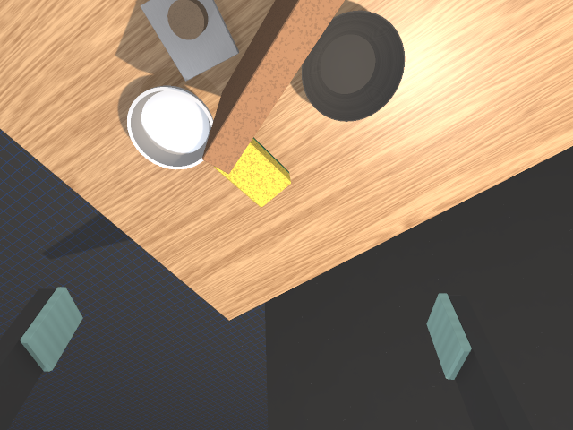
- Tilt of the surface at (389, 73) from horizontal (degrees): 49°
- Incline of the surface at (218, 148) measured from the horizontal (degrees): 0°
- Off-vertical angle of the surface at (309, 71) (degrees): 40°
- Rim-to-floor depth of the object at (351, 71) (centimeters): 3 cm
